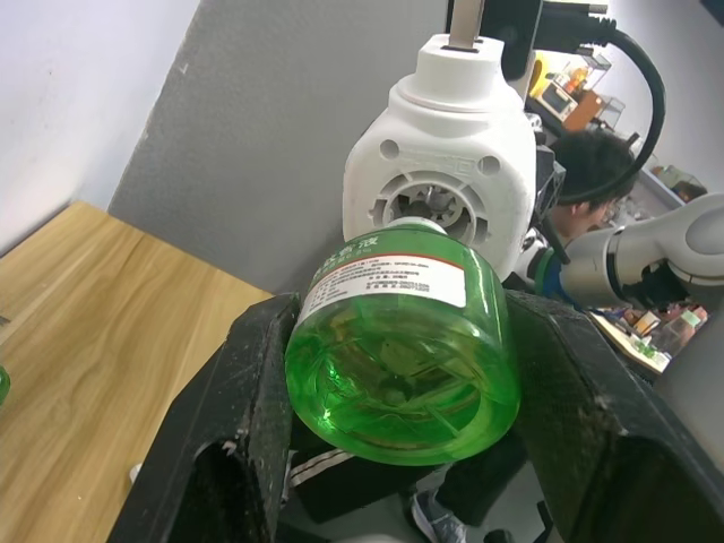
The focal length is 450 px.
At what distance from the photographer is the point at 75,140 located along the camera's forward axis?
45.2cm

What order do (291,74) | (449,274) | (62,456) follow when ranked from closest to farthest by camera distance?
(449,274)
(62,456)
(291,74)

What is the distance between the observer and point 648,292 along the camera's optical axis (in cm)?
30.2

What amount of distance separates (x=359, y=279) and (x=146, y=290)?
18.48 inches

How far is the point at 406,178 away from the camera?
0.119 metres

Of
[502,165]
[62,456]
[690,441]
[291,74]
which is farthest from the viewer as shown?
[291,74]

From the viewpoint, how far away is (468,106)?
111 mm

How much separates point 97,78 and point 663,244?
499mm

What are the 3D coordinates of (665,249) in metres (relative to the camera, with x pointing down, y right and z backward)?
(-0.011, 0.202, -0.285)

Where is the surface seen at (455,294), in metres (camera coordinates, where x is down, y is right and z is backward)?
(0.005, 0.017, -0.077)

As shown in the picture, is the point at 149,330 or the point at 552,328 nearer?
the point at 552,328

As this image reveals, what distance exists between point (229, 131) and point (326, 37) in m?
0.209

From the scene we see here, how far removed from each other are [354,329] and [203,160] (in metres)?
0.725

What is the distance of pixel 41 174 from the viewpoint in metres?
0.417

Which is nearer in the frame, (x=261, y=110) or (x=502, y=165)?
(x=502, y=165)

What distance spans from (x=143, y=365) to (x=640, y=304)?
41.4 centimetres

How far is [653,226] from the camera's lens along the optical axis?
301 mm

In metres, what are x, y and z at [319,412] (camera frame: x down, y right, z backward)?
(0.029, -0.007, -0.089)

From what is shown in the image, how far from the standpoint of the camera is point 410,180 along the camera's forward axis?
0.389 ft

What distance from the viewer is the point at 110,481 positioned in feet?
1.038

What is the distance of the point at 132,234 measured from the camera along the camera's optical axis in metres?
0.550

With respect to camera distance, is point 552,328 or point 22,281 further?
point 22,281

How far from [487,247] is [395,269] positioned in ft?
0.163
